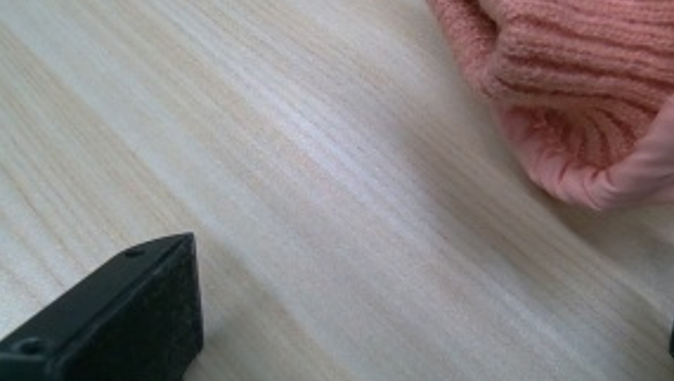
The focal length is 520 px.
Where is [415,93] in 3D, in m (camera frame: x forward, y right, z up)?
(0.127, 0.020, 0.024)

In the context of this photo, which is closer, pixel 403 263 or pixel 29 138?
pixel 403 263

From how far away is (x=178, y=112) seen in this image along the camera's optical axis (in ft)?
0.426

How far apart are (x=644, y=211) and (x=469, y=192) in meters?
0.038

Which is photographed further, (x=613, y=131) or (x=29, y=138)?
(x=29, y=138)

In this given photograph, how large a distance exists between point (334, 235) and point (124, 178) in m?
0.050

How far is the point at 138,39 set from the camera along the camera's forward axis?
0.143m

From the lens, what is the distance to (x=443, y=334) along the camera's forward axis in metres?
0.097

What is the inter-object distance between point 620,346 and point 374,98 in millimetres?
77

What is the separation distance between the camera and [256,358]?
98mm

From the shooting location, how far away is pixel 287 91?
5.15 inches

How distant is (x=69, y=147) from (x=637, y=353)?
5.16 inches

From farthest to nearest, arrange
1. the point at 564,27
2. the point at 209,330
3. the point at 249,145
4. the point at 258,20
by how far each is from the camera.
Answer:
the point at 258,20, the point at 249,145, the point at 209,330, the point at 564,27

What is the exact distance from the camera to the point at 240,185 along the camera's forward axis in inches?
4.65

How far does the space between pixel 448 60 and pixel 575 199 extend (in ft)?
0.189

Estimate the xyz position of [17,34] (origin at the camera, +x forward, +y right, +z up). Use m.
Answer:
(0.147, -0.085, 0.041)

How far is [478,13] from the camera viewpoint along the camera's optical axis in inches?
3.36

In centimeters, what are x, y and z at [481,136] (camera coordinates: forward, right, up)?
(12.0, 3.4, 1.3)

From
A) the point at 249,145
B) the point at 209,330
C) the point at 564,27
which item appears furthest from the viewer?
the point at 249,145

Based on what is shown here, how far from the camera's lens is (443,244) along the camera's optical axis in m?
0.106

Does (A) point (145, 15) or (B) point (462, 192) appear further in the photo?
(A) point (145, 15)

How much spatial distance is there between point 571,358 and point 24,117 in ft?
0.446

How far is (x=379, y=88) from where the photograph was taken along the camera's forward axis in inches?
5.07
